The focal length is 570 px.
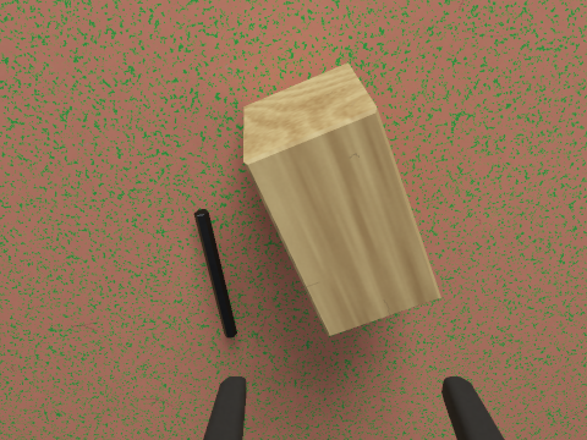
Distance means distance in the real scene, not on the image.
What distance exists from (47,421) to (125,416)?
33 millimetres

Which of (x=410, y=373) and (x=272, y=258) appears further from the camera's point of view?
(x=410, y=373)

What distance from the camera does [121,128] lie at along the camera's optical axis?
0.577 ft

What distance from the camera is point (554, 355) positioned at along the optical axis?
0.236 m

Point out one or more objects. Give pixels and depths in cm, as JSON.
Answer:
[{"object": "block", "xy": [338, 199], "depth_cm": 14.3}]

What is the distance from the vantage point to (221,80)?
0.560 ft

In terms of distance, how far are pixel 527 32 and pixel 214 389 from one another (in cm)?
17.3

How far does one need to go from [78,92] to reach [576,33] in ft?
0.493

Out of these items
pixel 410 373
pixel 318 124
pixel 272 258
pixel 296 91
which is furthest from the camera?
pixel 410 373

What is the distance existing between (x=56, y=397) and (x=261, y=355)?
86 mm

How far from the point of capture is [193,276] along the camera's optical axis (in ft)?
0.671

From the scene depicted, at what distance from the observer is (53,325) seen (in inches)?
8.30

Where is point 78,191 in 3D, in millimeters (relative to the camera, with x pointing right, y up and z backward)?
(-71, 10, -185)

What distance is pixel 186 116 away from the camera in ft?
0.576

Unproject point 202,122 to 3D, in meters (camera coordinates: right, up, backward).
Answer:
(-0.029, 0.030, -0.177)

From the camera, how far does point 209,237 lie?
19.2 centimetres

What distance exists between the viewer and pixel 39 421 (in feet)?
0.769

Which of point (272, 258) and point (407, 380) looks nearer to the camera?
point (272, 258)
